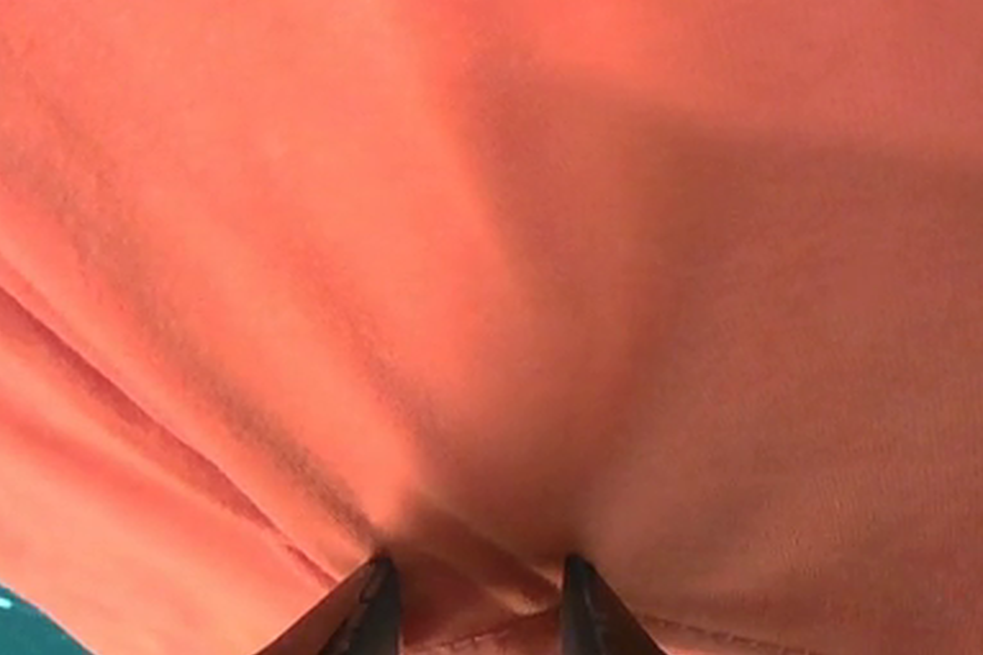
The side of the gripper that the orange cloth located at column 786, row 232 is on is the right.
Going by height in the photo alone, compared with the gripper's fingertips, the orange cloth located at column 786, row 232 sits higher.
